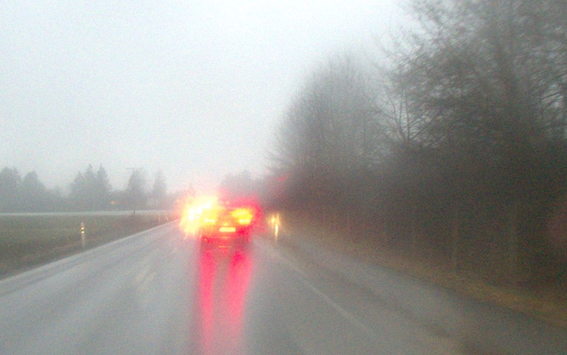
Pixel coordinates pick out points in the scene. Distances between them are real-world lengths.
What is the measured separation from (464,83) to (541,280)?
5.21 m

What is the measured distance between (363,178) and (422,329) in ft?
106

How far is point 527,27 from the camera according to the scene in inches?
727

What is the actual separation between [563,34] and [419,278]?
7.07 m

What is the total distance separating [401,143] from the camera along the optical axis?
29758mm

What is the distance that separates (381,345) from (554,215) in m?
14.6

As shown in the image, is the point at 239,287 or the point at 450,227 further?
the point at 450,227

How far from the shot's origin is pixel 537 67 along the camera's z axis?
17.7m

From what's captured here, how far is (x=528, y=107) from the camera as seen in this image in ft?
62.8

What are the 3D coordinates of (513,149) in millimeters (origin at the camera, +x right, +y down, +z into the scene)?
(6507, -735, 22644)

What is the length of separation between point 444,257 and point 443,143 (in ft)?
32.8

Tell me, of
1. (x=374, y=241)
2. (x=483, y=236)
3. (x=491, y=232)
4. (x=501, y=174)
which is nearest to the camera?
(x=501, y=174)

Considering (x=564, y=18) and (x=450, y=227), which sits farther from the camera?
(x=450, y=227)

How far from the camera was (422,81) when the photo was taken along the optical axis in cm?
1915

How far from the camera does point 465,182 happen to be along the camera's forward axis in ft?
80.4

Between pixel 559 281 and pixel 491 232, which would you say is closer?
pixel 559 281

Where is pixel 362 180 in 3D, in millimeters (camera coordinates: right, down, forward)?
(4351, 183, 43231)

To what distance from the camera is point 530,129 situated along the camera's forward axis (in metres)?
18.0

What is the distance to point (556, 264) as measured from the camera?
21109 mm

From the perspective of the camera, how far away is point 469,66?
2261 centimetres

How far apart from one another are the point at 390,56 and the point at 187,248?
10832 millimetres

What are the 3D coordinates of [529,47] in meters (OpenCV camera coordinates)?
(5.16, -2.61, 16.96)

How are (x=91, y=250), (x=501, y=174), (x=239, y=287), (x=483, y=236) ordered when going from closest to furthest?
(x=501, y=174) → (x=239, y=287) → (x=483, y=236) → (x=91, y=250)
